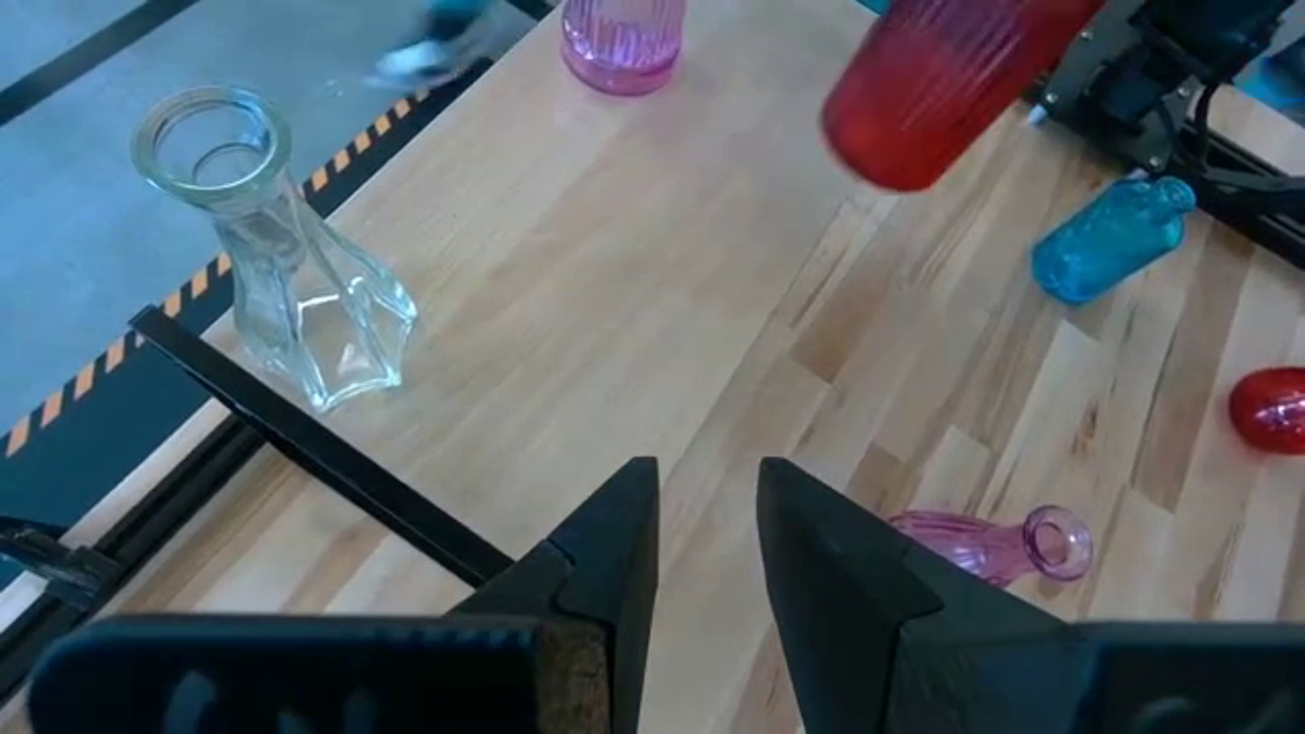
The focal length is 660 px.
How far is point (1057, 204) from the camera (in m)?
0.58
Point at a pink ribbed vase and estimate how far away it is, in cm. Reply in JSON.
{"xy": [622, 33], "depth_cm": 32.8}
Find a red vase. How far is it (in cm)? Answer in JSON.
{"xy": [1267, 400], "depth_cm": 49.8}
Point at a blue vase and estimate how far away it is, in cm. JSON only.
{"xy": [1126, 231], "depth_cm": 47.9}
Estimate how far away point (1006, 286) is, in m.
0.54
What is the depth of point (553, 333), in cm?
30.1
